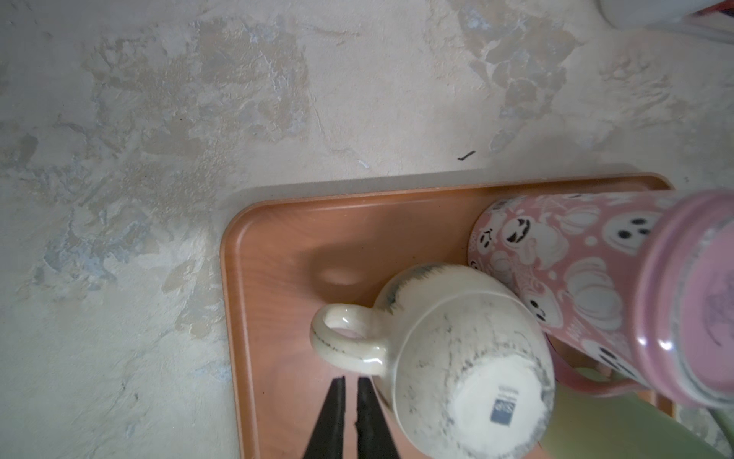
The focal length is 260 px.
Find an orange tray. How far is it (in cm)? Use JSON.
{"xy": [312, 252], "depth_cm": 19.2}
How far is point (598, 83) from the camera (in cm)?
22.0
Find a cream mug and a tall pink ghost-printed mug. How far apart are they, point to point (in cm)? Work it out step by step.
Cream mug: at (449, 346), depth ~ 11.9 cm
Tall pink ghost-printed mug: at (617, 265), depth ~ 10.5 cm
Gap across the image ~ 7.4 cm
Depth gap = 11.9 - 10.5 = 1.4 cm
Total distance = sqrt(gap across the image**2 + depth gap**2) = sqrt(7.4**2 + 1.4**2) = 7.5 cm
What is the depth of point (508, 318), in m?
0.12
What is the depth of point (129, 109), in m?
0.17
